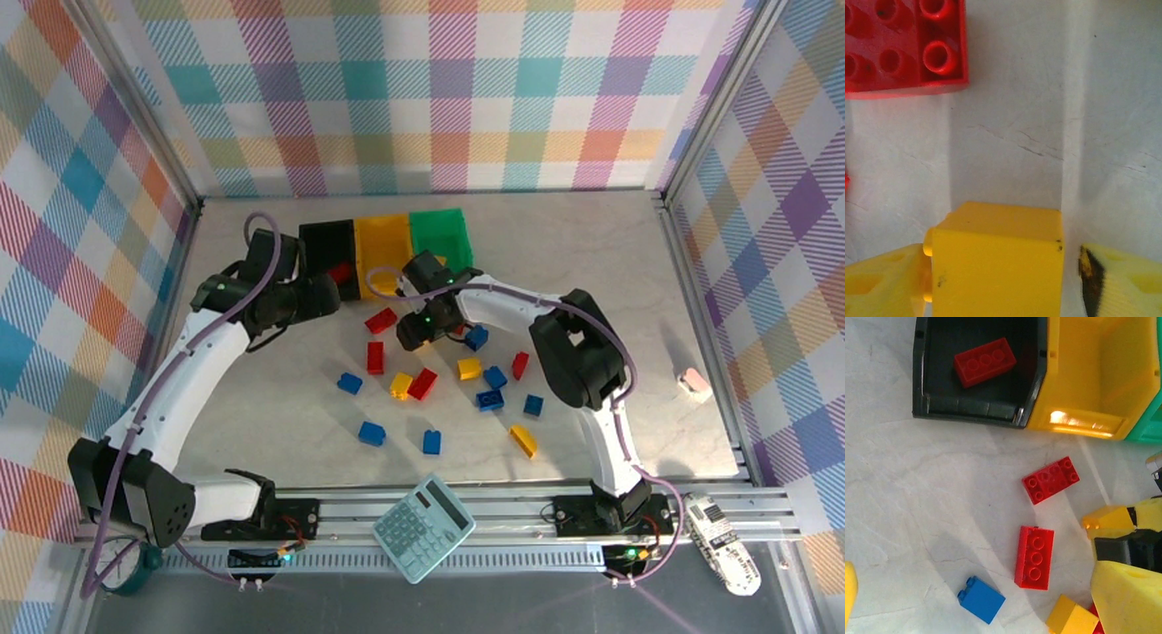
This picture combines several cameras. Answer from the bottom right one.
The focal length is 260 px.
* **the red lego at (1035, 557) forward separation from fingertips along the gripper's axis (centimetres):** 14.6
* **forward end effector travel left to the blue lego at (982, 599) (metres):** 0.118
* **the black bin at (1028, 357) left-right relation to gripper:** right
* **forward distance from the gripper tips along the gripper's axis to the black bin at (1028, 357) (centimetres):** 22.0
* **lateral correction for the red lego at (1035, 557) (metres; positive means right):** 0.068
